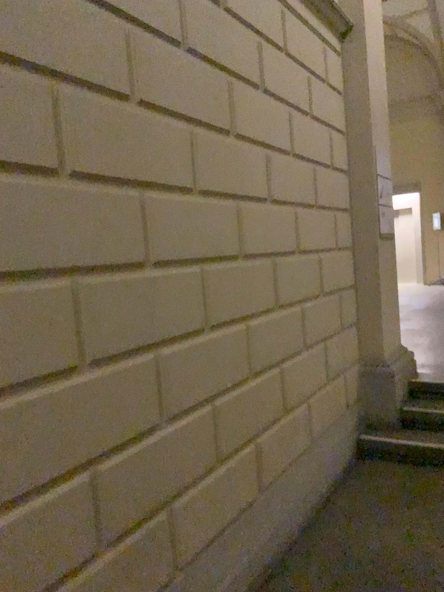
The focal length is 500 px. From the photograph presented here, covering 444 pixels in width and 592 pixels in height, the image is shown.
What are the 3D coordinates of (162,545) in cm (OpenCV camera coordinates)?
(-20, 88, 170)

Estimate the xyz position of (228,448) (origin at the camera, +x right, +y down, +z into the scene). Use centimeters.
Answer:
(3, 68, 212)

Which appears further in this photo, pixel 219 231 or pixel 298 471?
pixel 298 471

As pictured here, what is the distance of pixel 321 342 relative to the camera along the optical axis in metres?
3.08

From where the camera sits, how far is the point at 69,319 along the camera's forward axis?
1.39 meters

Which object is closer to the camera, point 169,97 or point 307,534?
point 169,97

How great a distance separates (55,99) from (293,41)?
1967mm

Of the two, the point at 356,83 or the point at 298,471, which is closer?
the point at 298,471

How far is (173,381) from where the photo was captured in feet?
5.91

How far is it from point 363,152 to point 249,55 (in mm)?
1582

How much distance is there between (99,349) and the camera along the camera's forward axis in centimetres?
150

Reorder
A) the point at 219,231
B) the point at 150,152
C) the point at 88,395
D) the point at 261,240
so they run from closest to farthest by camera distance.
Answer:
the point at 88,395 < the point at 150,152 < the point at 219,231 < the point at 261,240

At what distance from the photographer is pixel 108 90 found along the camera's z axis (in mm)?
1555

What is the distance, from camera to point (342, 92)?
360 centimetres

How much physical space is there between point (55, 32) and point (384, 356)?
330 cm

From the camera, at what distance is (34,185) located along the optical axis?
130 cm

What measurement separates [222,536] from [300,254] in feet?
5.05

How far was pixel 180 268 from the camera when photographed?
1870mm

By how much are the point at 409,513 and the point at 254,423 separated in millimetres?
1159

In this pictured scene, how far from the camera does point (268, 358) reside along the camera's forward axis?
246 cm

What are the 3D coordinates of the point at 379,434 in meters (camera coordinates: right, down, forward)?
(1.15, 1.06, 3.60)

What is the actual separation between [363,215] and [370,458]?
5.72ft

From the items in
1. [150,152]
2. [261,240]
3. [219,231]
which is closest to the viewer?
[150,152]
